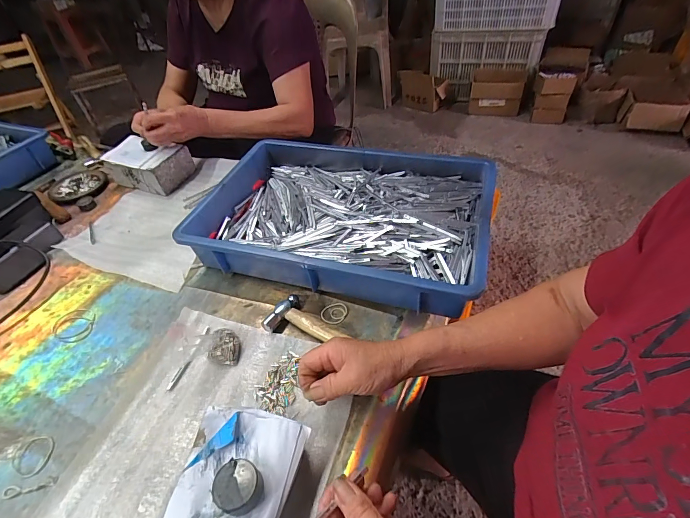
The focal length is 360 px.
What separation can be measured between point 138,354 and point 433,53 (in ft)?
5.695

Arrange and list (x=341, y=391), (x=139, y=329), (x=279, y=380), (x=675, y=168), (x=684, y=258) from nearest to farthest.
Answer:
(x=684, y=258), (x=341, y=391), (x=279, y=380), (x=139, y=329), (x=675, y=168)

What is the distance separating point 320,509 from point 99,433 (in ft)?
0.904

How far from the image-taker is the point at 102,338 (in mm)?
487

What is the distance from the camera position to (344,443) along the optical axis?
0.372 m

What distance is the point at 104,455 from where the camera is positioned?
0.371m

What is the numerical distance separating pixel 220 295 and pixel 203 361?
0.356 ft

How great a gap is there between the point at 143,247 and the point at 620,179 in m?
1.526

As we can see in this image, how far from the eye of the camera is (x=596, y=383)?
244mm

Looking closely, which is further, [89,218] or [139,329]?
[89,218]

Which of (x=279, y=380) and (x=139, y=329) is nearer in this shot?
(x=279, y=380)

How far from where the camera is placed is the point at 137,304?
1.720ft

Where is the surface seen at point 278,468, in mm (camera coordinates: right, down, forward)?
(-60, 190, 323)

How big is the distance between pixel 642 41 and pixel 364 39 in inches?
47.68

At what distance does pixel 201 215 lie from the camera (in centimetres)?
54.4

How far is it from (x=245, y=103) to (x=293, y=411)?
0.759m

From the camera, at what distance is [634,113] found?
1424 millimetres

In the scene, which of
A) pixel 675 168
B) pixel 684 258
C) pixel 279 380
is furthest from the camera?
pixel 675 168

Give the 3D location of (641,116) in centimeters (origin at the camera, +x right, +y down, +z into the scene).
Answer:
(116.9, -56.3, 141.1)

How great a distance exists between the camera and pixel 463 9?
1.512m

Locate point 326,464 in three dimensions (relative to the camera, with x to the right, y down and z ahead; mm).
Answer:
(-18, 204, 355)

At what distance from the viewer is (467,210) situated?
53.2 centimetres

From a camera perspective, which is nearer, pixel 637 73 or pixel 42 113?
pixel 637 73
